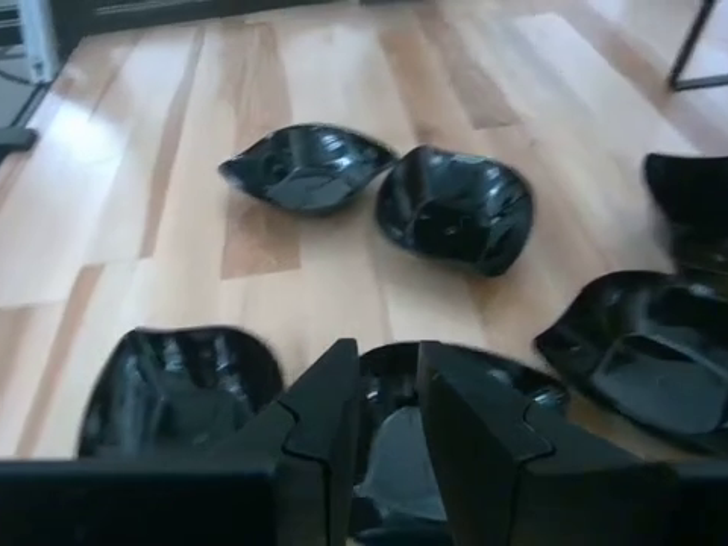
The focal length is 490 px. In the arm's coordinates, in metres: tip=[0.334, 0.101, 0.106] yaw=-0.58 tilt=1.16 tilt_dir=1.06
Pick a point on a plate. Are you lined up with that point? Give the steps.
Plate: pixel (399, 458)
Spot straight below the gripper: (415, 511)
Gap right in the image ~ -0.005 m
Gap up in the image ~ 0.020 m
Image right, in the arm's axes = (cos(yaw), sin(yaw)) = (cos(-0.58), sin(-0.58)) = (0.836, -0.548)
Image up, in the arm's axes = (-sin(yaw), cos(yaw)) = (0.548, 0.836)
Move = gap right * image right + gap up * image up = -0.005 * (0.836, -0.548) + 0.020 * (0.548, 0.836) = (0.007, 0.019) m
New position = tip + move = (0.334, 0.101) + (0.007, 0.019) = (0.341, 0.120) m
Length of the move = sqrt(0.007**2 + 0.019**2) = 0.02025 m
Lined up (within 0.02 m)? 0.02025 >= 0.02, so no
